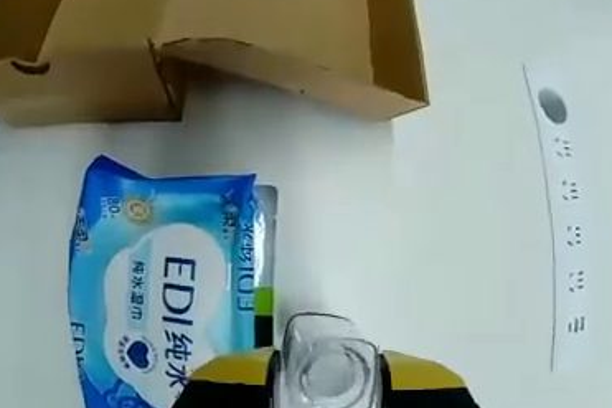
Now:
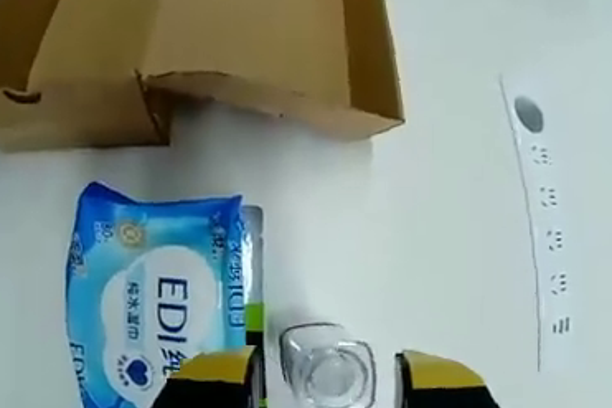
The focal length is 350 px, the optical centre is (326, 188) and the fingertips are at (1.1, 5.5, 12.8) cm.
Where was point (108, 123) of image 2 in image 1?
[119, 95]
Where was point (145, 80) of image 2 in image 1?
[159, 49]
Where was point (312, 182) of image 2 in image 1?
[330, 163]
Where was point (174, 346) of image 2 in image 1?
[178, 328]
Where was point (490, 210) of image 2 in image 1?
[511, 201]
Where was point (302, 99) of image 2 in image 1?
[326, 73]
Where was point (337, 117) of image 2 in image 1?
[361, 94]
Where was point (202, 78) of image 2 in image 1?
[219, 46]
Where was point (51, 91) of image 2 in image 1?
[61, 61]
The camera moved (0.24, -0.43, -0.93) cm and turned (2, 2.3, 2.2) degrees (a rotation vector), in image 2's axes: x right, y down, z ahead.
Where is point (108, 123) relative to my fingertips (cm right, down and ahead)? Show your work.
In image 1: (119, 95)
Lens distortion: too large to triangulate
Estimated depth ≈ 18.1 cm
Right of the camera ≈ -13.4 cm
Down from the camera ≈ -4.0 cm
Offset = (right, down, depth) - fingertips = (-13.4, -4.0, 18.1) - (1.1, 5.5, 12.8) = (-14.5, -9.5, 5.3) cm
If I closed now, would that point be between the fingertips? no
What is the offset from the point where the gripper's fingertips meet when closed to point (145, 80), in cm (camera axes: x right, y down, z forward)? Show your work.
In image 1: (159, 49)
Lens distortion: too large to triangulate
Estimated depth ≈ 14.4 cm
Right of the camera ≈ -8.6 cm
Down from the camera ≈ -5.2 cm
Offset = (right, down, depth) - fingertips = (-8.6, -5.2, 14.4) - (1.1, 5.5, 12.8) = (-9.7, -10.7, 1.6) cm
If I closed now, would that point be between the fingertips? no
